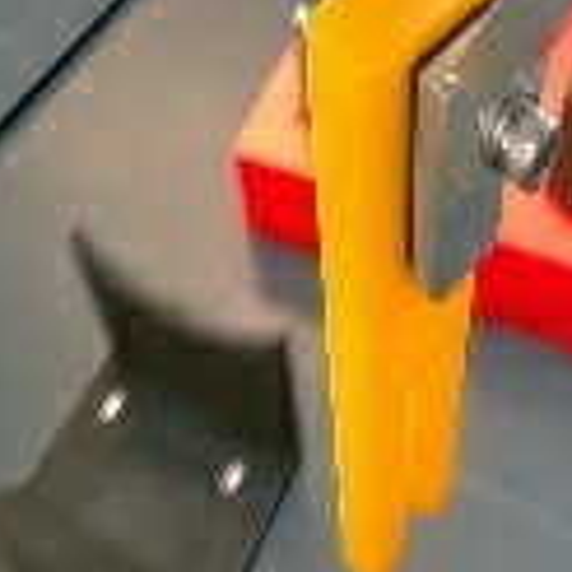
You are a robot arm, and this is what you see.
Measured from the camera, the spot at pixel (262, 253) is 44.9 centimeters away.
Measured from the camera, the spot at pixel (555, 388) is 37.5 centimeters away.
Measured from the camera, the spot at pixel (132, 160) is 50.5 centimeters away.
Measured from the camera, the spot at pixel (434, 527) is 34.4 centimeters away.
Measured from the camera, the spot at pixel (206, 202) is 47.6 centimeters away.
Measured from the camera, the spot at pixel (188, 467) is 37.2 centimeters away.
